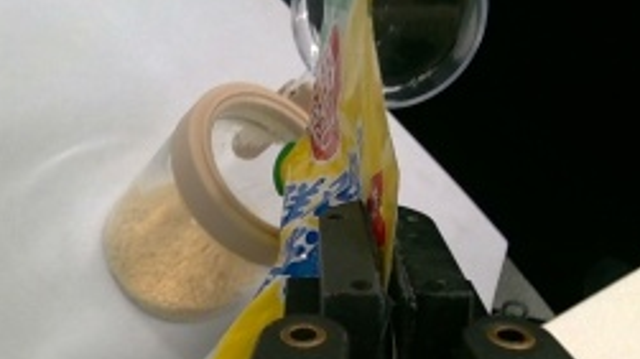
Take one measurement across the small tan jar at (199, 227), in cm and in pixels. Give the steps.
True size ~ 11.8 cm
Opposite edges: (141, 304), (295, 104)
Size in pixels = sqrt((295 - 141)**2 + (304 - 104)**2) = 252 px
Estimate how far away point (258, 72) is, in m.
0.40
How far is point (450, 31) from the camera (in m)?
0.23
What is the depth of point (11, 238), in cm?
24.4
